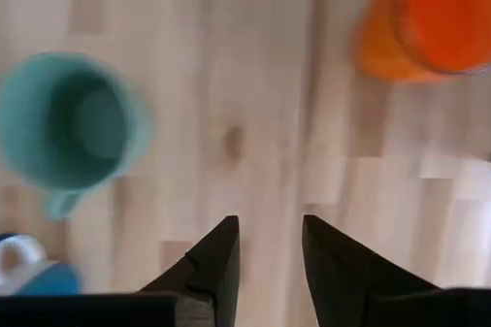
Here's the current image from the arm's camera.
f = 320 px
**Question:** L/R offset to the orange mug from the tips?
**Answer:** right: 10.5 cm

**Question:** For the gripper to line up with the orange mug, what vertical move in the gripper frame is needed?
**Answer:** up: 6.7 cm

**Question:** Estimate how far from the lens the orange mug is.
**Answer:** around 19.6 cm

